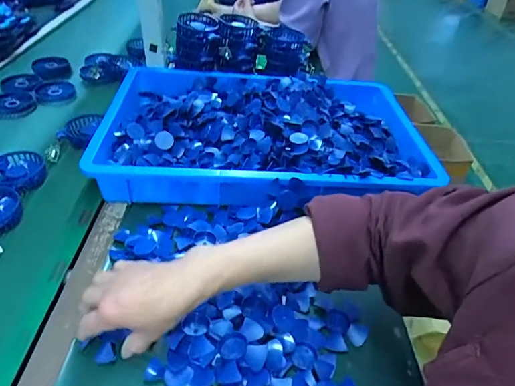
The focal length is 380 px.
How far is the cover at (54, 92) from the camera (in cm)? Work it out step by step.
Endpoints: (33, 93), (76, 90)
True size ≈ 10.1 cm
Apparent size = sqrt((76 - 33)^2 + (93 - 90)^2) = 43 px
Distance from the camera = focal length * true size / apparent size = 380 * 10.1 / 43 = 89.3 cm
